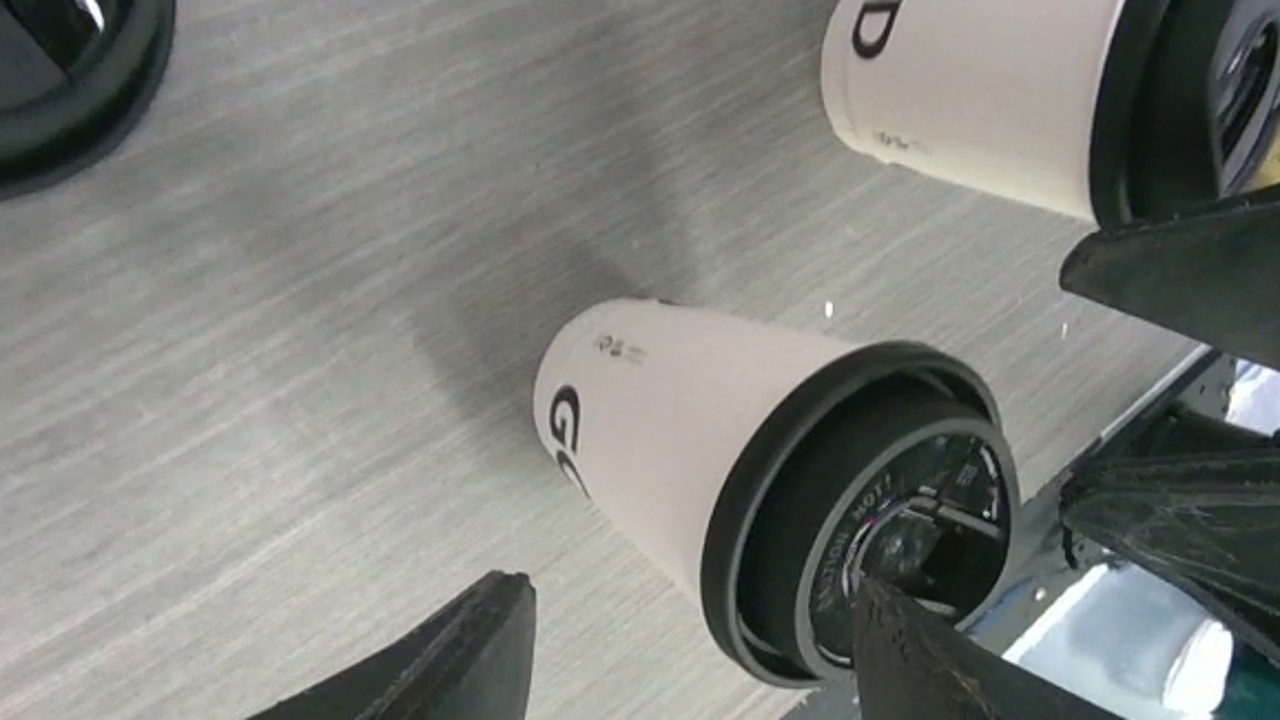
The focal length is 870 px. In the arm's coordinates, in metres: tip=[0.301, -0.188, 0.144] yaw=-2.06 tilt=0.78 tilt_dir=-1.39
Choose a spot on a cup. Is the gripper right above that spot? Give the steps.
Cup: pixel (785, 468)
Where the gripper would land: (404, 397)
Error right in the picture ≈ 0.040 m
Error up in the picture ≈ 0.005 m (measured parallel to the ground, though from here the point appears below the landing spot)
Picture right, in the arm's axes = (cos(yaw), sin(yaw)) = (cos(-2.06), sin(-2.06)) = (-0.470, -0.883)
Picture up, in the arm's axes = (-sin(yaw), cos(yaw)) = (0.883, -0.470)
Move = error right × picture right + error up × picture up = 0.040 × (-0.470, -0.883) + 0.005 × (0.883, -0.470) = (-0.014, -0.038) m
New position = tip + move = (0.301, -0.188) + (-0.014, -0.038) = (0.287, -0.226) m
Distance to move = √((-0.014)² + (-0.038)²) = 0.040 m
Lined up (within 0.02 m)? 0.040 ≥ 0.02, so no
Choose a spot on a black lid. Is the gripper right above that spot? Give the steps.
Black lid: pixel (85, 16)
Where the gripper would land: (404, 397)
Error right in the picture ≈ -0.058 m
Error up in the picture ≈ 0.089 m
Picture right, in the arm's axes = (cos(yaw), sin(yaw)) = (cos(-2.06), sin(-2.06)) = (-0.470, -0.883)
Picture up, in the arm's axes = (-sin(yaw), cos(yaw)) = (0.883, -0.470)
Move = error right × picture right + error up × picture up = -0.058 × (-0.470, -0.883) + 0.089 × (0.883, -0.470) = (0.106, 0.009) m
New position = tip + move = (0.301, -0.188) + (0.106, 0.009) = (0.407, -0.179) m
Distance to move = √(0.106² + 0.009²) = 0.106 m
Lined up (within 0.02 m)? 0.106 ≥ 0.02, so no
